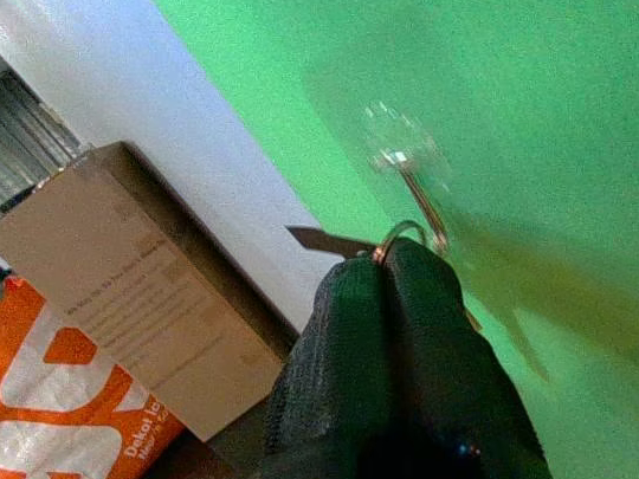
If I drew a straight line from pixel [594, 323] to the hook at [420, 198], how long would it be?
4.0 centimeters.
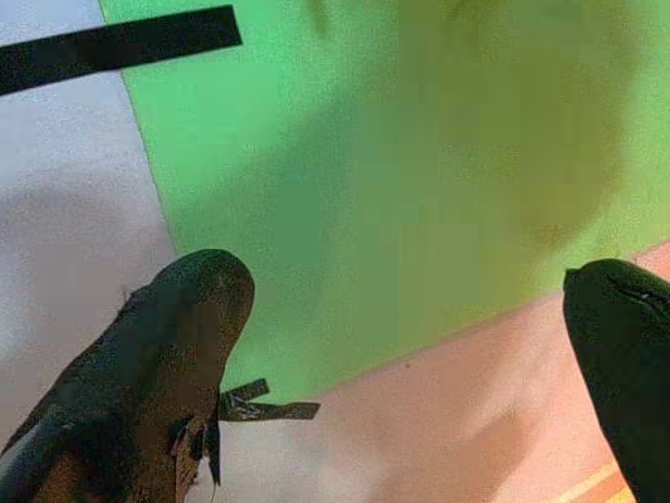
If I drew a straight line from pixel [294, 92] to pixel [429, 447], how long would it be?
36.6 centimeters.
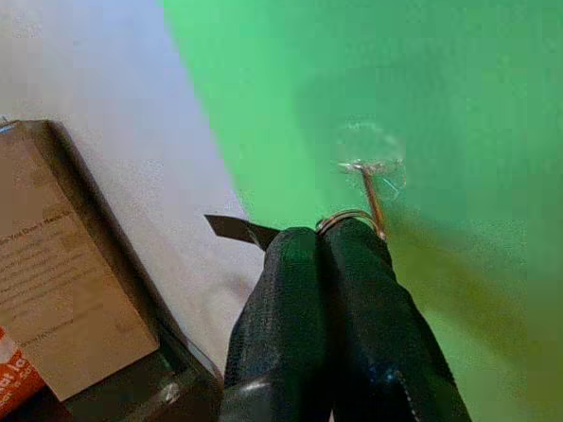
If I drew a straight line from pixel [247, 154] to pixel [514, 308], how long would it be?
11.9 centimeters.
